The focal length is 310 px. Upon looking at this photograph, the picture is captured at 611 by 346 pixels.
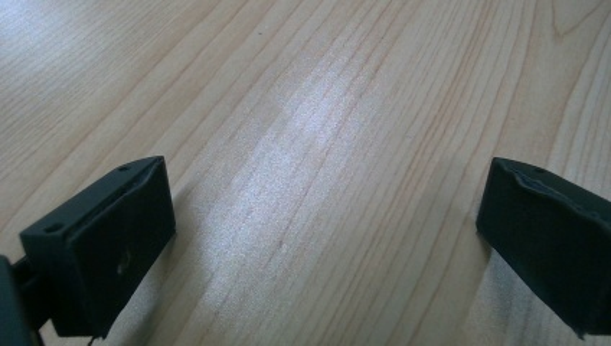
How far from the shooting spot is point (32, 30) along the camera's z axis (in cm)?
12.6

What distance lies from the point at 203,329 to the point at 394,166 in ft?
0.248

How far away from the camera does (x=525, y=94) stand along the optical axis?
11.6 cm

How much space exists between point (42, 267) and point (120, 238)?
0.013m

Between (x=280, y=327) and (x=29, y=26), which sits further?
(x=29, y=26)

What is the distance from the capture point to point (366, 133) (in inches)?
4.31

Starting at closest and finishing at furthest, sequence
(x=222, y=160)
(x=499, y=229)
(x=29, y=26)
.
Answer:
(x=499, y=229) → (x=222, y=160) → (x=29, y=26)

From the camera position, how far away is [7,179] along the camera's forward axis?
3.99 inches

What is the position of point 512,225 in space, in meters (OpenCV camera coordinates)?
(0.050, 0.013, 0.075)

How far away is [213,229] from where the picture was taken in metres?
0.096

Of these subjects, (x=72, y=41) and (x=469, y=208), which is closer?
(x=469, y=208)

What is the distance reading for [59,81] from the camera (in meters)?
0.116

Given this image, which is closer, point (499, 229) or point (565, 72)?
point (499, 229)

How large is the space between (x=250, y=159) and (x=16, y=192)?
0.075 metres

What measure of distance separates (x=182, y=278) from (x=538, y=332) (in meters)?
0.101

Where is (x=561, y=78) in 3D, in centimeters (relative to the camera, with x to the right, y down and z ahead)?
(9.8, -3.6, 11.9)

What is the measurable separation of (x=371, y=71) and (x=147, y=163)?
0.086m

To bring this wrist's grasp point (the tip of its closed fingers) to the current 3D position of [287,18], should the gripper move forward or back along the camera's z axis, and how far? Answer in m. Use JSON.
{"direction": "forward", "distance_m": 0.019}

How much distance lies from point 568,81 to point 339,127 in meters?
0.091

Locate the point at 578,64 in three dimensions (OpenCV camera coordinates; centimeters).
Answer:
(10.7, -4.3, 12.2)

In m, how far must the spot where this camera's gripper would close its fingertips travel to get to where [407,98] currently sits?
0.040

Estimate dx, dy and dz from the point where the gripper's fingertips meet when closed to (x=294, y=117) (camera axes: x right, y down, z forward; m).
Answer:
(-0.014, -0.022, 0.000)

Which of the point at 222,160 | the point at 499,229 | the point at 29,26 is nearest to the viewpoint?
the point at 499,229

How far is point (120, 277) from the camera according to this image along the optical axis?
0.208ft

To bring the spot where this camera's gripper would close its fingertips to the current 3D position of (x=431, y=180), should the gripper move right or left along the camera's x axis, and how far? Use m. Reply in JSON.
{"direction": "right", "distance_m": 0.032}

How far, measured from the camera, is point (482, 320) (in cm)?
8.7

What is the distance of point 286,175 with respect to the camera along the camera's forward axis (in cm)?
10.3
